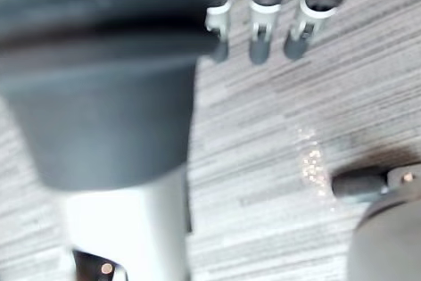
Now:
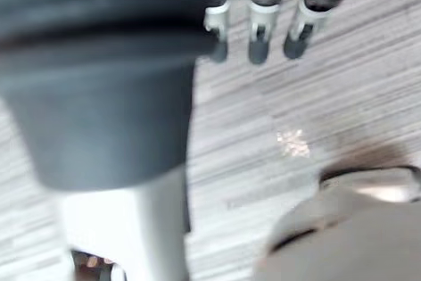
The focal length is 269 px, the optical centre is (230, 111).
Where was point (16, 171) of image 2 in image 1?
hidden
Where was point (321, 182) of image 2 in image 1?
[333, 182]
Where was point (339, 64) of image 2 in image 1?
[354, 60]
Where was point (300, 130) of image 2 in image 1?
[312, 130]
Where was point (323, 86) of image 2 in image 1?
[337, 84]
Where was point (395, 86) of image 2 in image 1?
[415, 82]
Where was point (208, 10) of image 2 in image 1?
on the gripper
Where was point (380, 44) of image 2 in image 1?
[400, 36]
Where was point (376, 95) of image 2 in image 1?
[394, 93]
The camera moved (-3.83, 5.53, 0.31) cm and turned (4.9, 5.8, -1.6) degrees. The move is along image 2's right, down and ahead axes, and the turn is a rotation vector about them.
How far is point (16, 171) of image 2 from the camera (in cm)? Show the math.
In image 1: hidden, so can't triangulate
Estimated depth ≈ 80.5 cm
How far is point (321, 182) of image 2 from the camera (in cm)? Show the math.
In image 1: (333, 182)
Lens distortion: small
Without the rotation = (333, 182) rotated by (-4.9, -5.8, 1.6) degrees = (303, 207)
Disparity in y = 207 - 182 = 25 px
Pixels from centre = 207 - 111 = 96 px
Depth = (focal length × move down - pixels from centre × move ahead) / disparity = (269 × 5.53 - 96 × 0.31) / 25 = (1487.57 - 29.76) / 25 = 1457.81 / 25 = 58.3 cm
